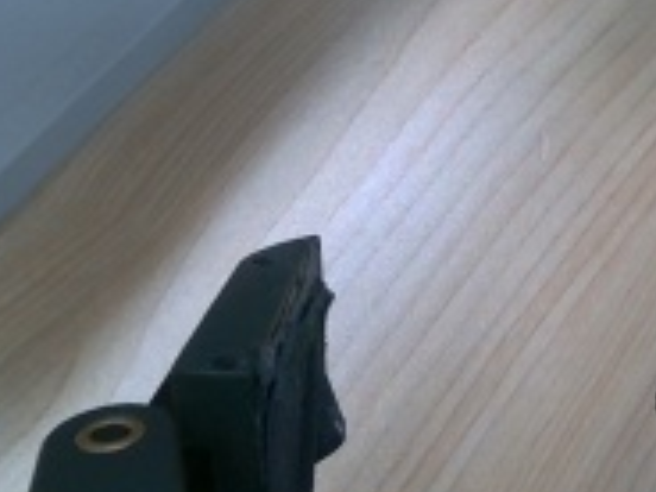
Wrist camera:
- nearest to cam (the point at <593, 340>|the point at <219, 58>): point at <593, 340>
- camera depth of the point at <376, 176> (cm): 18.9
- distance from camera to the point at <194, 397> (cm): 7.6
